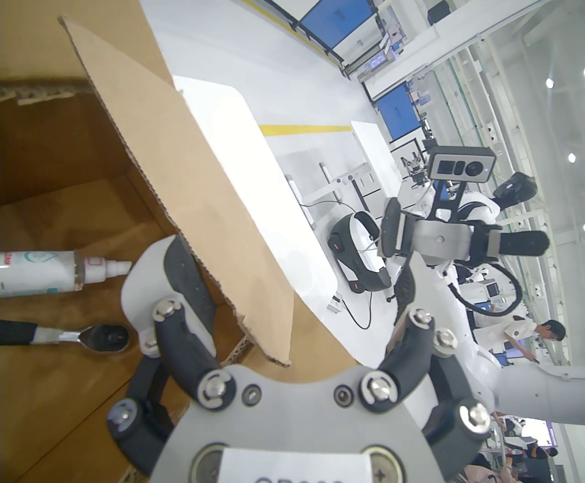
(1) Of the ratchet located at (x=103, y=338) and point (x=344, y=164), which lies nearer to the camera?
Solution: the ratchet located at (x=103, y=338)
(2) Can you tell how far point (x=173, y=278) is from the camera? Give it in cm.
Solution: 8.4 cm
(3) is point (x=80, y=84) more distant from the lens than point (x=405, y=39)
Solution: no
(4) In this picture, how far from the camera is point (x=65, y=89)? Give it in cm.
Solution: 13.0 cm
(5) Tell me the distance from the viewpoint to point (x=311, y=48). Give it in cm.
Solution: 334.8 cm
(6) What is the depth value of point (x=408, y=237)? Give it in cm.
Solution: 23.8 cm
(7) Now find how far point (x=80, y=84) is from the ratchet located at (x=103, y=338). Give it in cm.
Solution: 21.8 cm
